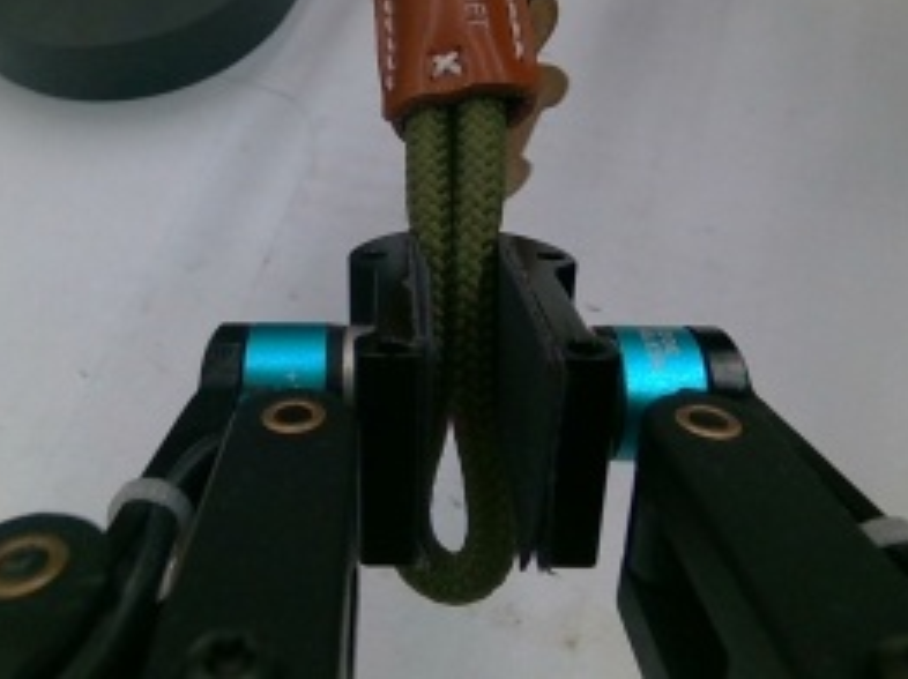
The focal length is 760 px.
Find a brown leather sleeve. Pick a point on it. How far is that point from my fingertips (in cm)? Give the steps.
Where the fingertips would meet: pixel (445, 313), depth ~ 11.4 cm
Brown leather sleeve: pixel (455, 29), depth ~ 9.3 cm
Forward = object depth - fingertip depth = 9.3 - 11.4 = -2.1 cm
Right of the fingertips ~ 0.0 cm
Down from the fingertips ~ -3.6 cm
Distance = sqrt(forward**2 + right**2 + down**2) = sqrt((-2.1)**2 + 0.0**2 + (-3.6)**2) = 4.2 cm
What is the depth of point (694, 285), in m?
0.252
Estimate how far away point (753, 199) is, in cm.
26.8
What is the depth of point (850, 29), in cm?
30.7
